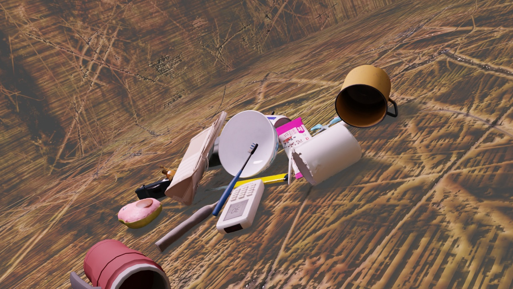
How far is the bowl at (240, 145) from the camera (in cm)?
80.0
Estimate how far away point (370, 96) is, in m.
0.707
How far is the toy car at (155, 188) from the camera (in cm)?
92.2
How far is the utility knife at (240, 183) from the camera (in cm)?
74.5
